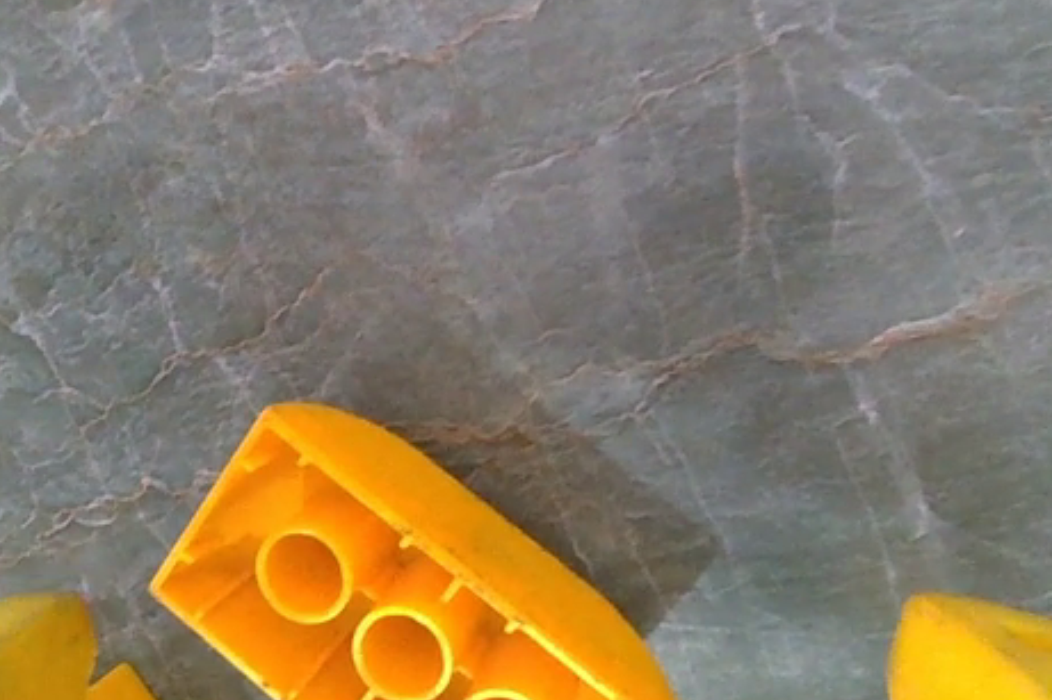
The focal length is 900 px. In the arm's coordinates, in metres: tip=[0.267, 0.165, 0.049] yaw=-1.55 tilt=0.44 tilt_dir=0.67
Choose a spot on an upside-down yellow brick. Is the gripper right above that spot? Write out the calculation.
Upside-down yellow brick: pixel (414, 641)
Where the gripper would land: (529, 579)
Gap right in the image ≈ -0.015 m
Gap up in the image ≈ -0.012 m
Image right, in the arm's axes = (cos(yaw), sin(yaw)) = (cos(-1.55), sin(-1.55)) = (0.021, -1.000)
Image up, in the arm's axes = (-sin(yaw), cos(yaw)) = (1.000, 0.021)
Move = gap right · image right + gap up · image up = -0.015 · (0.021, -1.000) + (-0.012) · (1.000, 0.021) = (-0.012, 0.015) m
Goal = tip + move = (0.267, 0.165) + (-0.012, 0.015) = (0.255, 0.180) m
Distance to move = √((-0.012)² + 0.015²) = 0.019 m
Lined up (within 0.02 m)? 0.019 < 0.02, so yes
